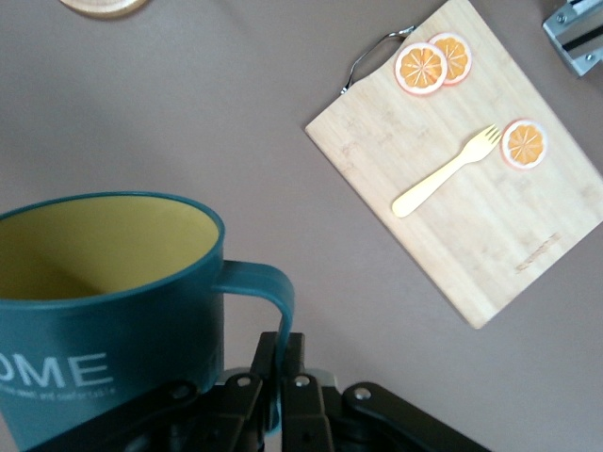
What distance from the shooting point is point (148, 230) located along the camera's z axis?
0.165 meters

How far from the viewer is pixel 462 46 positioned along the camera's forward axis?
16.37 inches

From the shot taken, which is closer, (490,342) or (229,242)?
(229,242)

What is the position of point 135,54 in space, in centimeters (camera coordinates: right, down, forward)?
(-19.3, -20.0, 41.2)

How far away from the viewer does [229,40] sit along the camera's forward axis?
1.371ft

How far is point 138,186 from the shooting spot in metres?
0.427

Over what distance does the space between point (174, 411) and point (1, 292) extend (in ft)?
0.285

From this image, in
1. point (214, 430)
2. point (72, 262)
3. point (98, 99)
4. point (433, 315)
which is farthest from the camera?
point (433, 315)

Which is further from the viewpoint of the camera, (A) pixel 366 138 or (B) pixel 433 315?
(B) pixel 433 315

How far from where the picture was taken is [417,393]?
0.478 meters

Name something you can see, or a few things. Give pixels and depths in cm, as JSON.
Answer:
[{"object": "dark teal cup", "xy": [105, 312], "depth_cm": 9.6}]

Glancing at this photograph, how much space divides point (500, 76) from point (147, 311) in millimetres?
470

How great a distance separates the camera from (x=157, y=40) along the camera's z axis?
1.353 feet

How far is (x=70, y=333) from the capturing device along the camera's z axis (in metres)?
0.095

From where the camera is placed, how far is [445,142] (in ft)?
1.409

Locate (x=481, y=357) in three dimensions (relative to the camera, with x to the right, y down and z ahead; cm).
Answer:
(23.5, 16.8, 47.9)

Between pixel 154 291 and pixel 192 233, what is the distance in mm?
56

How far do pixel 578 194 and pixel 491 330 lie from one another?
20.0 cm
